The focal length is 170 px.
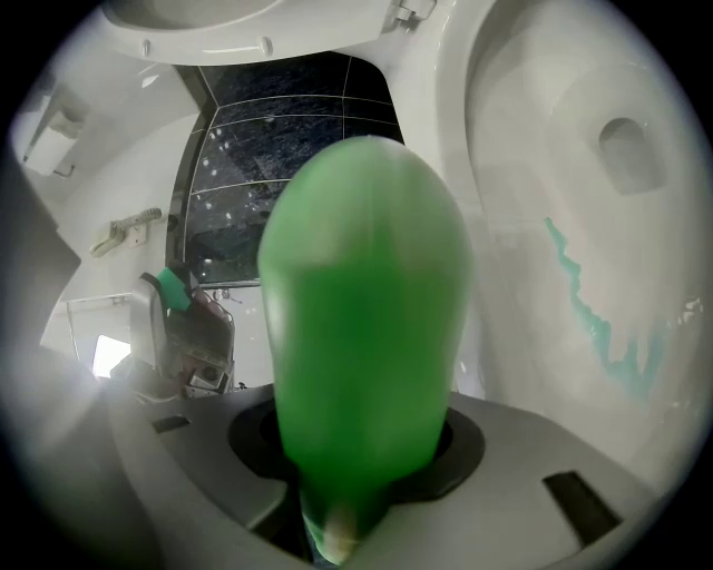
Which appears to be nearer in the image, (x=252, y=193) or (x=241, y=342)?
(x=252, y=193)

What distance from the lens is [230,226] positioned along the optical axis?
1.032 ft

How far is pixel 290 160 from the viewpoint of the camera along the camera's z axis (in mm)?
331

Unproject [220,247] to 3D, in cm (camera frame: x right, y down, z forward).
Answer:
(-31.3, -9.4, 31.3)

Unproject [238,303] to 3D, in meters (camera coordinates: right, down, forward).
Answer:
(-0.612, 0.073, 0.758)

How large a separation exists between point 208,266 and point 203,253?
0.036m

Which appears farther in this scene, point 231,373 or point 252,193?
point 252,193

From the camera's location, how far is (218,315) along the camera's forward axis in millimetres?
164

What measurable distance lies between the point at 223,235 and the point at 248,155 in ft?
0.705

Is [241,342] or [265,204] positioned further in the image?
[241,342]

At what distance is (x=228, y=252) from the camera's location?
0.318m

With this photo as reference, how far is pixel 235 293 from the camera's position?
29.53 inches

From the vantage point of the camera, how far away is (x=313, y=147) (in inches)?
13.35

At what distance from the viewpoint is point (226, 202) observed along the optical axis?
0.308 m

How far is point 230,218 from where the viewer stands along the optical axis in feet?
1.027

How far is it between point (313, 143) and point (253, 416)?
514 millimetres

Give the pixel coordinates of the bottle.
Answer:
(362,324)

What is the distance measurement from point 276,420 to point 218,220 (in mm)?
439
